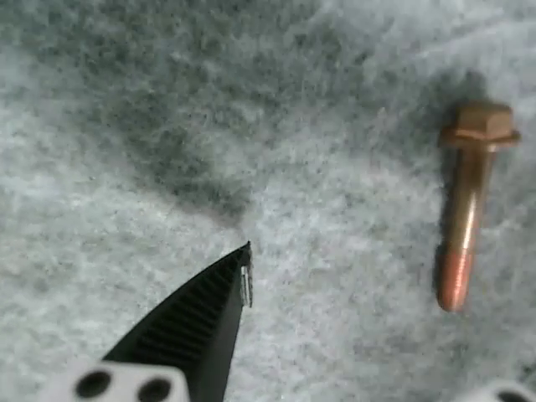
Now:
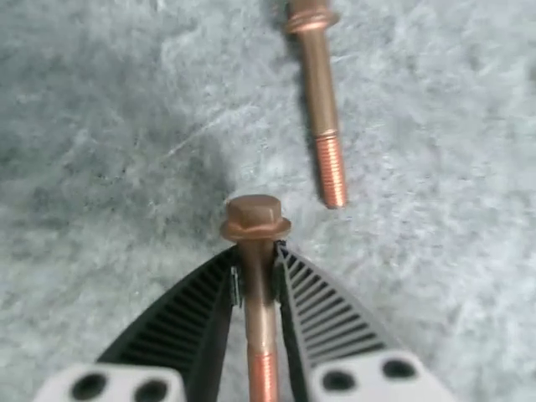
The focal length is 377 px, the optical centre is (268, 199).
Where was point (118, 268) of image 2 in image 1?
[310, 171]
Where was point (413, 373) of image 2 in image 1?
on the gripper
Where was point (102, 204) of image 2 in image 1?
[320, 95]
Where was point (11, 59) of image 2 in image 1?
out of view
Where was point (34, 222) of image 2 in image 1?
[243, 94]
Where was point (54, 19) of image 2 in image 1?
out of view
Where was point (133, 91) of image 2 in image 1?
out of view
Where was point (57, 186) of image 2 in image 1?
[280, 58]
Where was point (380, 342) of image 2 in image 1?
on the gripper
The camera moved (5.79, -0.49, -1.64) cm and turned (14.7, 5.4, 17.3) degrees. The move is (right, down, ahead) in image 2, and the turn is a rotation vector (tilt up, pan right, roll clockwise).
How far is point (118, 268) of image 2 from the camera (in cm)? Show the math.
In image 1: (310, 171)
Lens distortion: small
Corrected for the turn = (310, 171) rotated by (-14.7, -5.4, -17.3) degrees = (279, 261)
Parallax in x = 279 - 118 = 161 px
Pixels from centre = 279 - 268 = 11 px
Depth = (focal length * move right - pixels from centre * move ahead) / parallax = (377 * 5.79 - 11 * (-1.64)) / 161 = (2182.83 - (-18.04)) / 161 = 2200.87 / 161 = 13.7 cm
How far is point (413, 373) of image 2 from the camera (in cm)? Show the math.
In image 1: it moves with the camera, so can't triangulate
Depth by eye ≈ 7.2 cm
